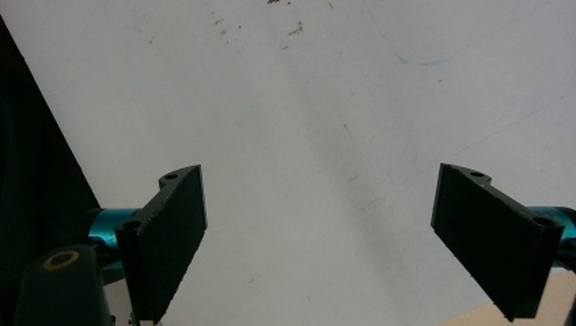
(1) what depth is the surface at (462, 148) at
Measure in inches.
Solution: 9.6 inches
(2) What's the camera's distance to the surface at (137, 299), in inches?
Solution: 2.5 inches
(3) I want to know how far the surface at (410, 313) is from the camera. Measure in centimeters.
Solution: 25.4 centimeters
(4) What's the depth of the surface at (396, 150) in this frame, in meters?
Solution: 0.249 meters
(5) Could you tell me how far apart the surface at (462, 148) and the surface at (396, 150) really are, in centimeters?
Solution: 5.4 centimeters
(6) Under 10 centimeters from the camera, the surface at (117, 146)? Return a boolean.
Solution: False
